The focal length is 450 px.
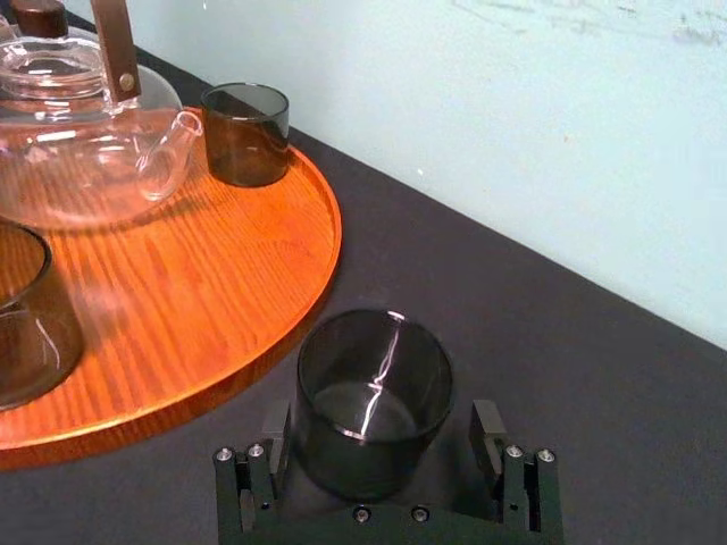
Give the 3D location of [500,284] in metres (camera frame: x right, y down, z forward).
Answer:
(0.099, 0.004, 0.330)

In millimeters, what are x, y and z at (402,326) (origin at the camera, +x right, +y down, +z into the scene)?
(17, 22, 211)

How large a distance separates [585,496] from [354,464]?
0.124 m

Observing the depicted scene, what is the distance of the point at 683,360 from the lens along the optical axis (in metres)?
0.297

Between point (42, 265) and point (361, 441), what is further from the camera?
point (42, 265)

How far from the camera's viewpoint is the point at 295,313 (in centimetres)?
27.2

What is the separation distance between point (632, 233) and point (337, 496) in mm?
269

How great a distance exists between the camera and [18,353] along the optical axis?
0.191m

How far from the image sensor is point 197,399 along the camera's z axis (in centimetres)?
21.1

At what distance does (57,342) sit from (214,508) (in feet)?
0.349

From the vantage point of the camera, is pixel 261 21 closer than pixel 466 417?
No

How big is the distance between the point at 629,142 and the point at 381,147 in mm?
208

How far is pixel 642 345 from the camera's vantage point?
0.990ft

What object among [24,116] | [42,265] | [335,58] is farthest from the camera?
[335,58]

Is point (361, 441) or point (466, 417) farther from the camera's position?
point (466, 417)

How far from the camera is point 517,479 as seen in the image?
0.478 feet

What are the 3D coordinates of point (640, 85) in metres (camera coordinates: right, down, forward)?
(0.170, -0.120, 0.275)

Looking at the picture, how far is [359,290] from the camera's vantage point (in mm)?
304

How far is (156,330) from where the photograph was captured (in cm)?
24.8

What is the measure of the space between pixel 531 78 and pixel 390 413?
249 millimetres

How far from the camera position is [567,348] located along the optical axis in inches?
11.46

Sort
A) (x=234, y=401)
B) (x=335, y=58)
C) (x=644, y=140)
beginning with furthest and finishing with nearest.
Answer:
(x=335, y=58)
(x=644, y=140)
(x=234, y=401)

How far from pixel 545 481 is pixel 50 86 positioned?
31.4cm
